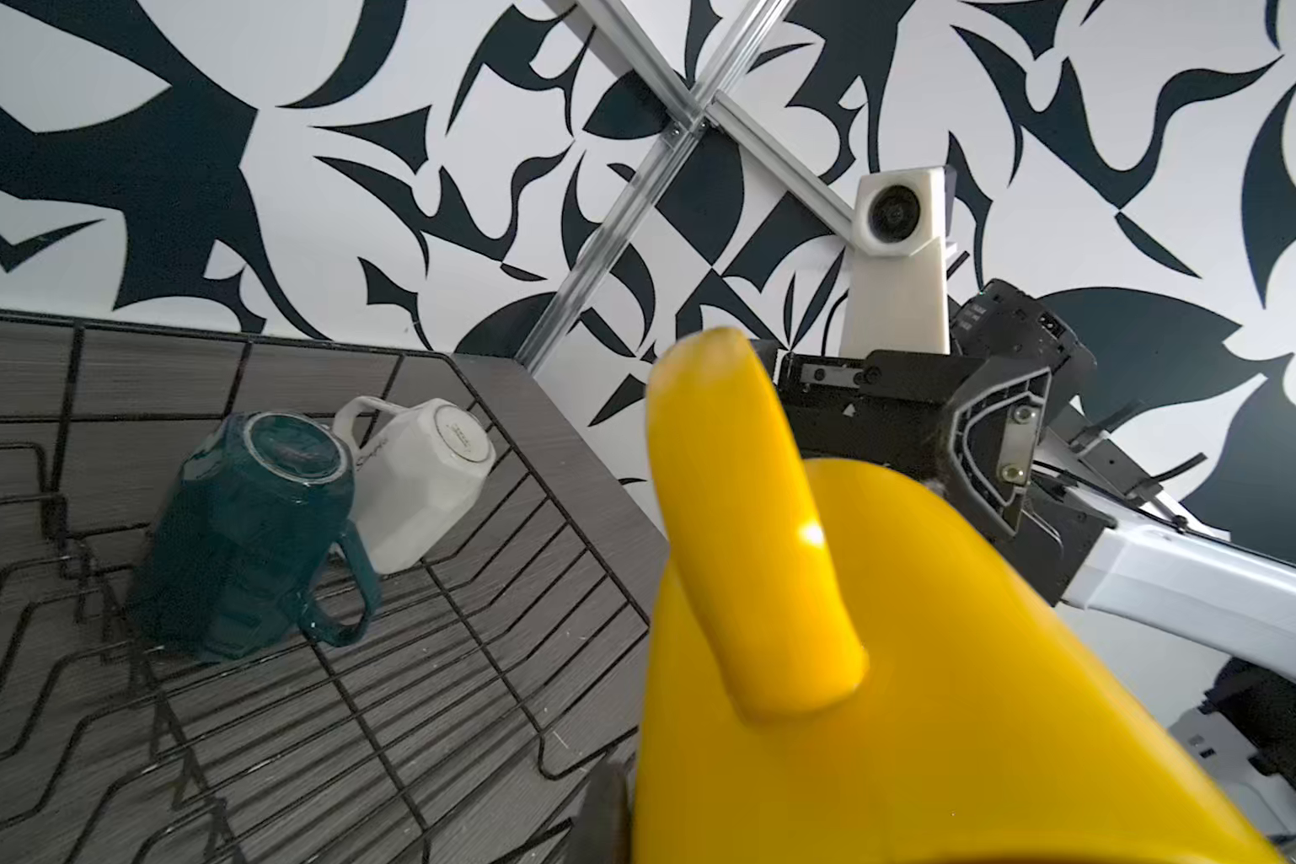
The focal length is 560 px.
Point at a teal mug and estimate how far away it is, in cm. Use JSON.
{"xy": [251, 522], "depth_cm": 26.6}
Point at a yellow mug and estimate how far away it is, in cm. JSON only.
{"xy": [908, 785], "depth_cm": 5.3}
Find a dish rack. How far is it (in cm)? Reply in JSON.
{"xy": [116, 757], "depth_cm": 27.0}
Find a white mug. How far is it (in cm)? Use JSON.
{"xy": [425, 462], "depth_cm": 36.5}
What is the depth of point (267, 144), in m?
0.462
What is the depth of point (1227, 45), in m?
0.571
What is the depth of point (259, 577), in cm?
28.2
